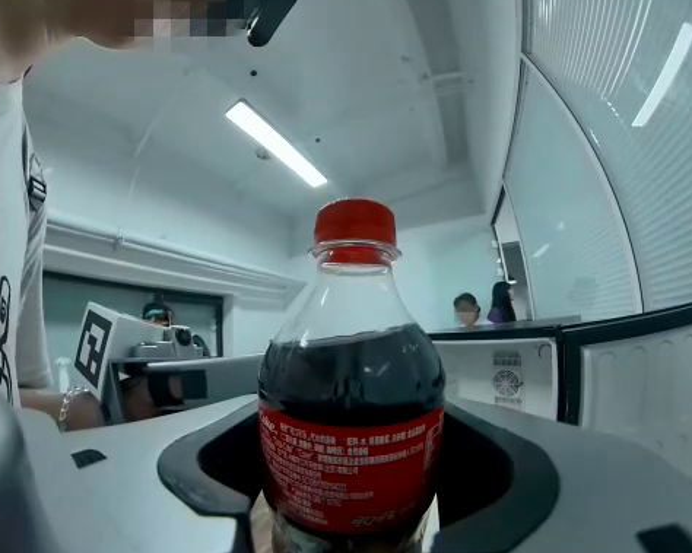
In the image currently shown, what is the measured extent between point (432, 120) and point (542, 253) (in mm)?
1766

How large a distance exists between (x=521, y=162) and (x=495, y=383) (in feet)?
4.466

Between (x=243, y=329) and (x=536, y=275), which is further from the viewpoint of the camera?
(x=243, y=329)

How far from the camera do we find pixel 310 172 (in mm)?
2055

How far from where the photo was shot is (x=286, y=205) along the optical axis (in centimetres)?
346.9

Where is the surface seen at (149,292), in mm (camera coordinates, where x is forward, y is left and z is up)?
(2028, 2227, -163)

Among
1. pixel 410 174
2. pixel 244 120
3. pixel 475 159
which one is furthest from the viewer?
pixel 410 174

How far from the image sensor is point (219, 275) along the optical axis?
2.554 m

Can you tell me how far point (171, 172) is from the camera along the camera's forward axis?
2.086 metres

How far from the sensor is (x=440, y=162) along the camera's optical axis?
8.523 feet

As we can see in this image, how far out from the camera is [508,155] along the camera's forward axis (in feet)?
4.144

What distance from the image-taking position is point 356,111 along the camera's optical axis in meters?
1.999

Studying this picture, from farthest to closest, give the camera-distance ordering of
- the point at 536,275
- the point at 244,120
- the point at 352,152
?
the point at 352,152, the point at 244,120, the point at 536,275

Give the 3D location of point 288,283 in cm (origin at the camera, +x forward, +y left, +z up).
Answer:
(337.9, 90.0, -11.1)

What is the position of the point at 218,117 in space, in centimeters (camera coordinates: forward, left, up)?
(184.4, 133.2, 166.4)

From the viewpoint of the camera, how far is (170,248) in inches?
72.66

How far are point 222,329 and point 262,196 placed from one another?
2.025 m

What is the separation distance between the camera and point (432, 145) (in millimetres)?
2312

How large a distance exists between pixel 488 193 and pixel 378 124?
1413 millimetres

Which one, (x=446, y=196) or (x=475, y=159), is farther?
(x=446, y=196)

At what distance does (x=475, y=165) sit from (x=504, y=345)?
2568 mm

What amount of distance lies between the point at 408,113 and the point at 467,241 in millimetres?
1615

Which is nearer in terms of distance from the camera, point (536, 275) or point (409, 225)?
point (536, 275)
